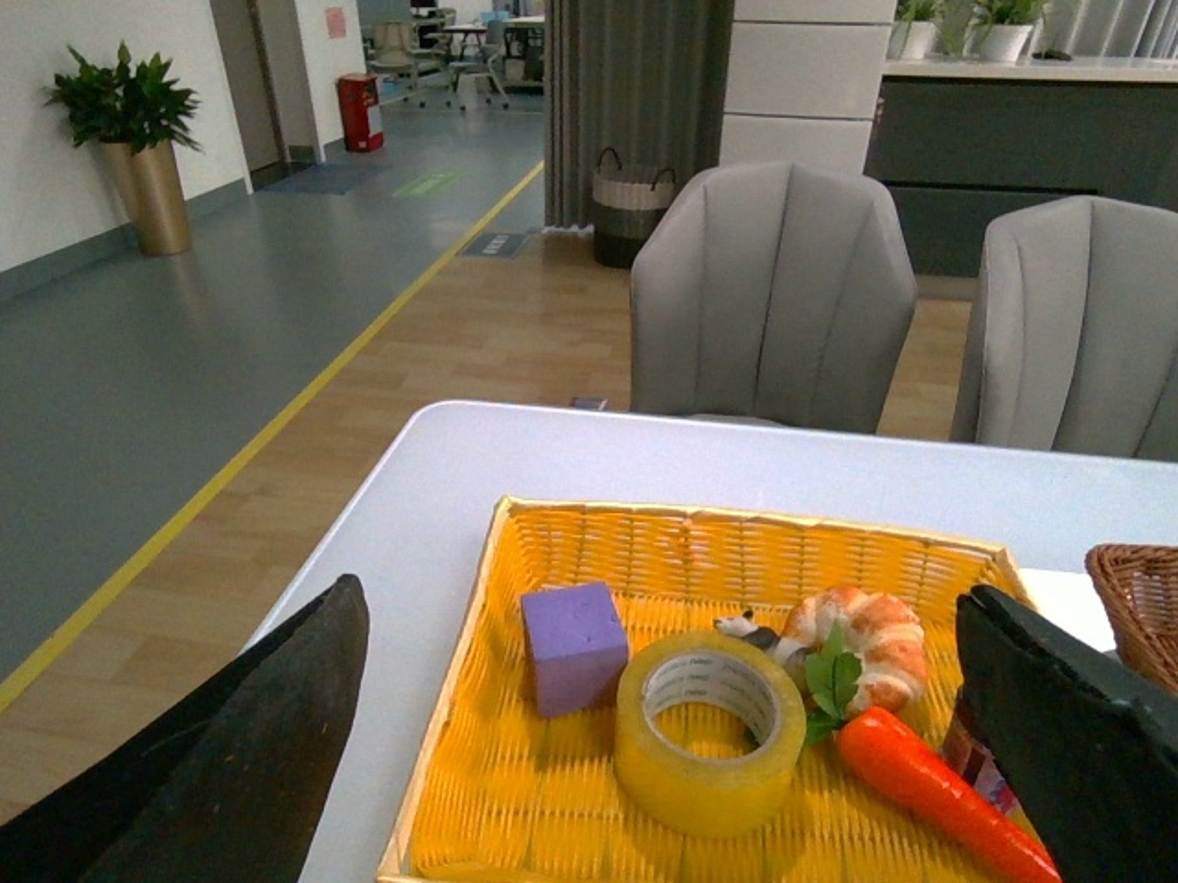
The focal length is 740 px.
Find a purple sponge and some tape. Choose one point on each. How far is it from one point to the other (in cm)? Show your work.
Purple sponge: at (578, 644), depth ≈ 44.4 cm
Tape: at (702, 795), depth ≈ 38.6 cm
Difference in the image plane ≈ 9.3 cm
Depth difference = 44.4 - 38.6 = 5.8 cm
Straight-line distance = sqrt(difference in the image plane^2 + depth difference^2) = sqrt(9.3^2 + 5.8^2) = 11.0 cm
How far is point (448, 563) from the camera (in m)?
0.624
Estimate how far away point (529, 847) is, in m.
0.402
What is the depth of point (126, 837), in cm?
5.8
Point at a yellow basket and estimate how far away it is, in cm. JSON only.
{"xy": [512, 799], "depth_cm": 42.6}
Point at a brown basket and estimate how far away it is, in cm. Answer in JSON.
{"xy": [1134, 578], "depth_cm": 53.7}
